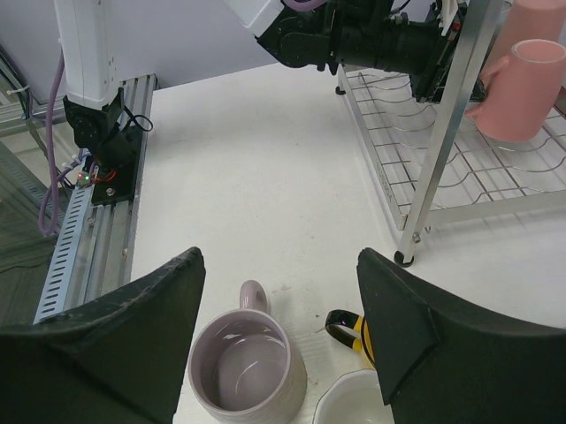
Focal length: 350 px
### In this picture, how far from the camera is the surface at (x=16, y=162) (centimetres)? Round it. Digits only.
91

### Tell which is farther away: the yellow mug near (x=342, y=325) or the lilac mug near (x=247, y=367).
lilac mug

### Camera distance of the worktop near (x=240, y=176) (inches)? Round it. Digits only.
22

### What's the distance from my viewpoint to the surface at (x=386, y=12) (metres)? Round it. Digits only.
0.37

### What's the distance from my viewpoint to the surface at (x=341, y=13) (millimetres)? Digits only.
376

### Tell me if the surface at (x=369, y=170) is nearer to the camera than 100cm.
Yes.

